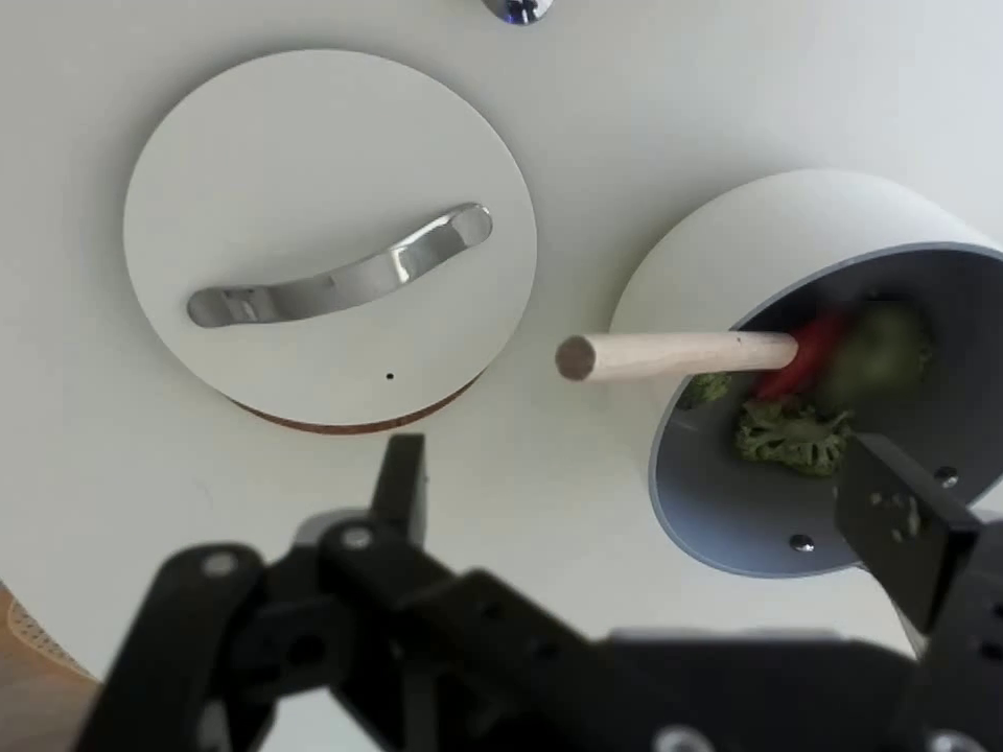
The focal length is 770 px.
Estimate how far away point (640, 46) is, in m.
0.362
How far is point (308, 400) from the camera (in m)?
0.437
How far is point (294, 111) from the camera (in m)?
0.350
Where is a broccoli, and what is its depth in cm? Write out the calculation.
Position in the image: (785, 437)
Edges: (786, 465), (799, 404)
Apparent span = √((799 - 786)² + (465 - 404)²) = 62 px
Real span ≈ 3.9 cm
Distance from the camera = focal length × real span / apparent span = 770 × 3.9 / 62 = 48.4 cm
